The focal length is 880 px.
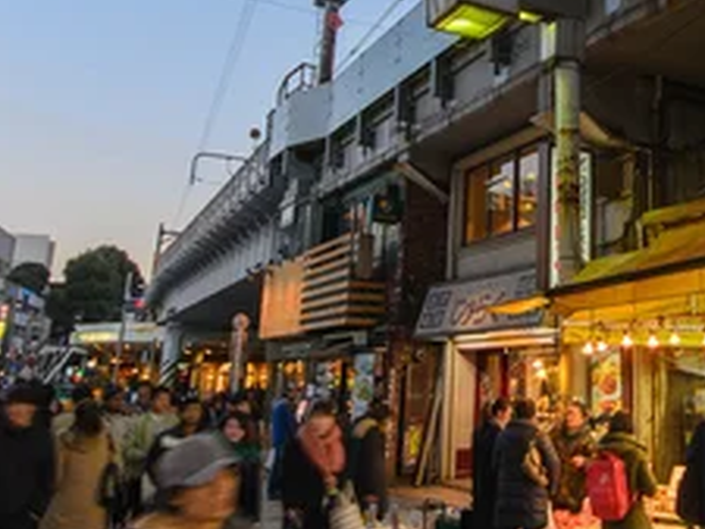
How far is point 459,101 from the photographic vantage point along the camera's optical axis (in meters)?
17.1

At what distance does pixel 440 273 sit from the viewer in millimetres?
20759

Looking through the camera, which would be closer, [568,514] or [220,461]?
[220,461]

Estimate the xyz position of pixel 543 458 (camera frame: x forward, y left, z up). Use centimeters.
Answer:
(944, -206, -204)

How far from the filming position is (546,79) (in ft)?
42.1

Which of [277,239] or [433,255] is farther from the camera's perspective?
[277,239]

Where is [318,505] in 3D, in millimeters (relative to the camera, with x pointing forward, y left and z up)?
(9072, 214, -2233)

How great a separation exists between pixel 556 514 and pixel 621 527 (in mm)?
2335

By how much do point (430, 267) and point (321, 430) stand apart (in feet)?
40.2

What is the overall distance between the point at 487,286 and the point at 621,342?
18.0 ft

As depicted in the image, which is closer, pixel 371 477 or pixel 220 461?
pixel 220 461

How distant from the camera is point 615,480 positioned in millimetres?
8061

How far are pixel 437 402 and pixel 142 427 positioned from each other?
7.52 m

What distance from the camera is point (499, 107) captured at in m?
16.0

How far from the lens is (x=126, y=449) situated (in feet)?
46.7

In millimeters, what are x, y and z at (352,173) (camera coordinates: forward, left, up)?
(23732, -123, 2437)

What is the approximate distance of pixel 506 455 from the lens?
31.2 feet

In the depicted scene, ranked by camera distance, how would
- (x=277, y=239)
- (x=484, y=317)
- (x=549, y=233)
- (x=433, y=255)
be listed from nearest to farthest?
(x=549, y=233) < (x=484, y=317) < (x=433, y=255) < (x=277, y=239)

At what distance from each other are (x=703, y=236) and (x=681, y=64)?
4.86 m

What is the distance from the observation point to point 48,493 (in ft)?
30.0

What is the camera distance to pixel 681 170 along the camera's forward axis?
13886 mm

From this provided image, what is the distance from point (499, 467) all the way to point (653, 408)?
5466 mm

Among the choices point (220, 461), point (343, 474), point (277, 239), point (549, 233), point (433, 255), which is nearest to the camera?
point (220, 461)
